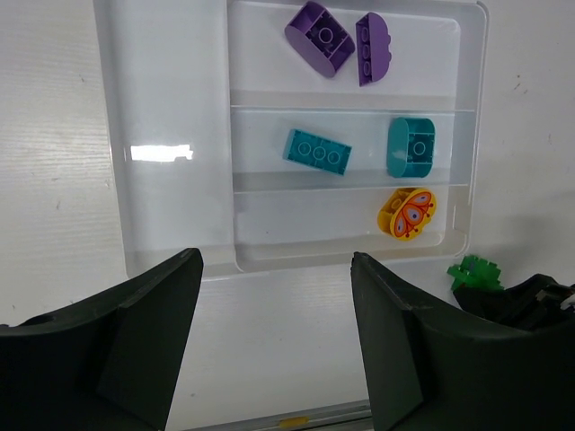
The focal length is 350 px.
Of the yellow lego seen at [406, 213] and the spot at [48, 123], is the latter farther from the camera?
no
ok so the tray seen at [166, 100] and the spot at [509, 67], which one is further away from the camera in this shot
the spot at [509, 67]
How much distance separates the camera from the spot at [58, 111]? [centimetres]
approx. 31.9 cm
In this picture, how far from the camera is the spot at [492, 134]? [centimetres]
approx. 42.7 cm
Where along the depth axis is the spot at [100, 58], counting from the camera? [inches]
approx. 12.5 in
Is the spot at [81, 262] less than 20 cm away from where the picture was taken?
no
